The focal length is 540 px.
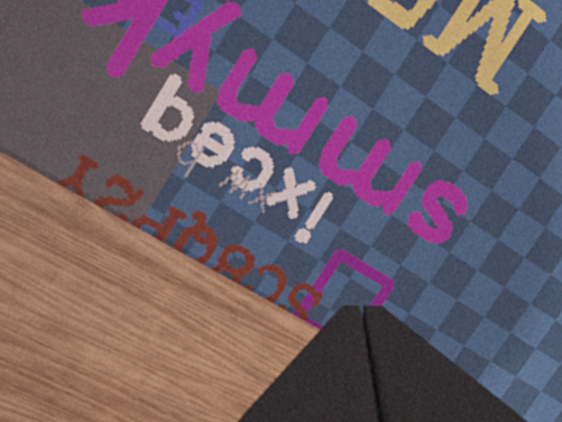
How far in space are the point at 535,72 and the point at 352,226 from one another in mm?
65

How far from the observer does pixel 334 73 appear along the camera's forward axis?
0.14 meters

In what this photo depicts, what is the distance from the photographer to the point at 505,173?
14.9 centimetres

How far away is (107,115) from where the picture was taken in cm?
13.3

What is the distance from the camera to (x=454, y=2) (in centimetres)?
13.8

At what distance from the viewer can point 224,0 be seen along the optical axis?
13.1 cm

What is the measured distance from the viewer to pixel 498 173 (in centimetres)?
14.9

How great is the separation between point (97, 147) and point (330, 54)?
6.3 cm

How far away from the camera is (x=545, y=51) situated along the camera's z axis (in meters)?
0.14

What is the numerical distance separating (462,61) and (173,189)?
8.3 cm

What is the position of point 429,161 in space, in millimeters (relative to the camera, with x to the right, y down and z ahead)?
(41, -14, 146)

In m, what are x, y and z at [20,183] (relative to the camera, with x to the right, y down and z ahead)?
(-0.357, -0.038, 0.747)

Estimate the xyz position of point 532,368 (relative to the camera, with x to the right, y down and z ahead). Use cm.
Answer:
(7.7, 4.8, 16.4)

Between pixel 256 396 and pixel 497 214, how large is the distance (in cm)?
77.2

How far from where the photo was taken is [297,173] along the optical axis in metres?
0.14

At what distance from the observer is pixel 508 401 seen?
0.541 feet
